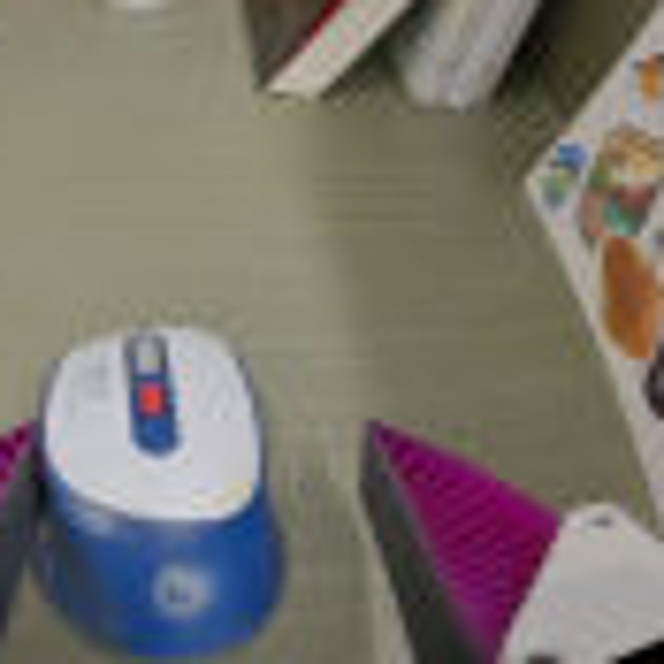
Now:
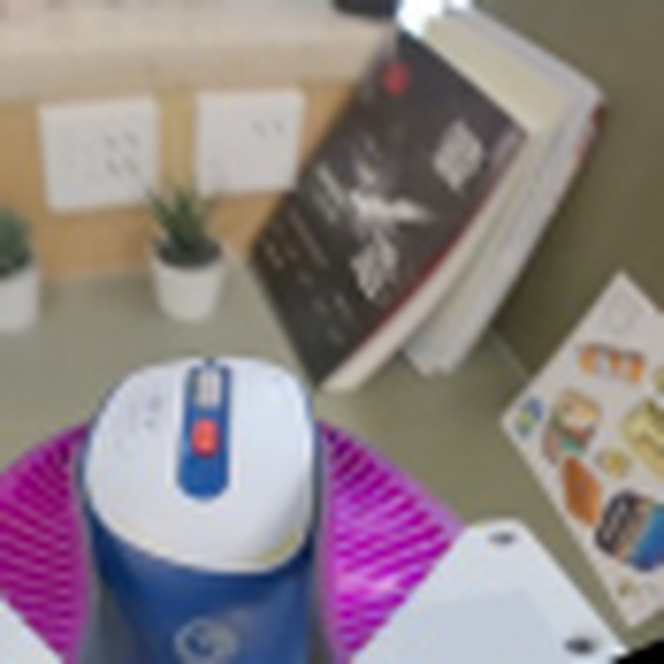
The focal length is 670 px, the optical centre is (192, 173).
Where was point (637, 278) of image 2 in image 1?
out of view
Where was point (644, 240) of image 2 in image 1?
out of view
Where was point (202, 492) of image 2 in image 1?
moved
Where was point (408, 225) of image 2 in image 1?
out of view
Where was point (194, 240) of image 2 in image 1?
out of view
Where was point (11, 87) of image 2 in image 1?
out of view
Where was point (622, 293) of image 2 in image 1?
out of view
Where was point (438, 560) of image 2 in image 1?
on the gripper
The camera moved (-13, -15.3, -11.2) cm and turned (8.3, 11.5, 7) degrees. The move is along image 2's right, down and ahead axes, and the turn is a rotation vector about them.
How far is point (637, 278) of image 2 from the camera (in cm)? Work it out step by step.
Same point in image 1: out of view, so can't triangulate
Estimated depth: about 37.2 cm
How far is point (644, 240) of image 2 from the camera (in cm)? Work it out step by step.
Same point in image 1: out of view, so can't triangulate
Estimated depth: about 36.4 cm
